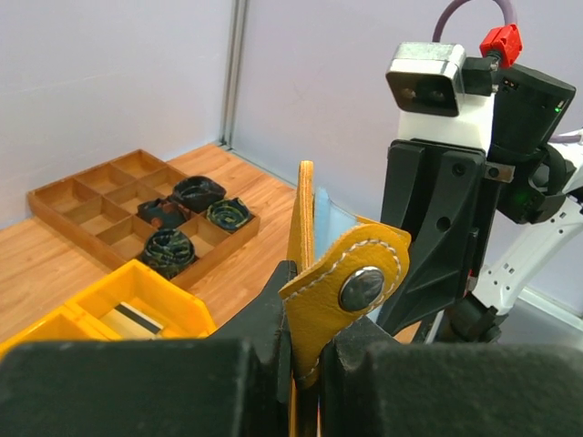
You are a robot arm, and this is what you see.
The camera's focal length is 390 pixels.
the depth at the point at (227,133)? Roughly is fine. Tell me briefly. Answer: Roughly 115cm.
What's the camera depth reading for the point at (124,73)? Roughly is fine. Tell me briefly. Answer: Depth: 80cm.
Say which is nearer to the lens: the point at (183,121) or the point at (15,332). Tell me briefly. Answer: The point at (15,332), it seems.
In this picture, how far from the camera is the point at (63,113)? Roughly is fine. Tell me briefly. Answer: 73cm.
Nearer to camera: the point at (47,185), or the point at (192,148)? Tell me briefly. Answer: The point at (47,185), by the look of it.
